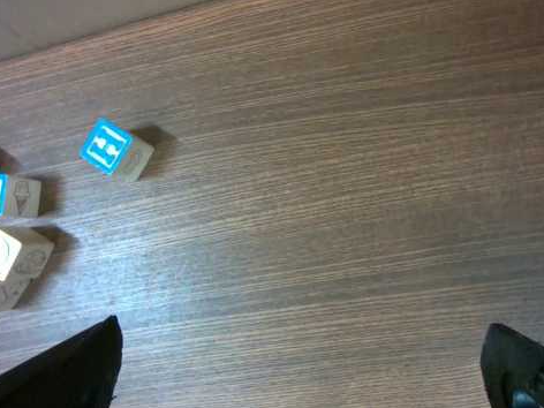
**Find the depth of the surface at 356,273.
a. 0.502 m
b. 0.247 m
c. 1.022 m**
b.

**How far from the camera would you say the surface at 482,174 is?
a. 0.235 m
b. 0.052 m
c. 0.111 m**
a.

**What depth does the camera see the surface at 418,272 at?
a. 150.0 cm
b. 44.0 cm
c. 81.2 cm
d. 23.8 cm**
d.

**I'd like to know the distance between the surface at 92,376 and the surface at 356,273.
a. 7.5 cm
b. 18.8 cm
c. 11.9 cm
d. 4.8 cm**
b.

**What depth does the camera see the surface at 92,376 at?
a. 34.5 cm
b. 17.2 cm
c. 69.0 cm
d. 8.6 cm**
d.

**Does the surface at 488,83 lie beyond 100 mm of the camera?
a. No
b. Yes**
b.

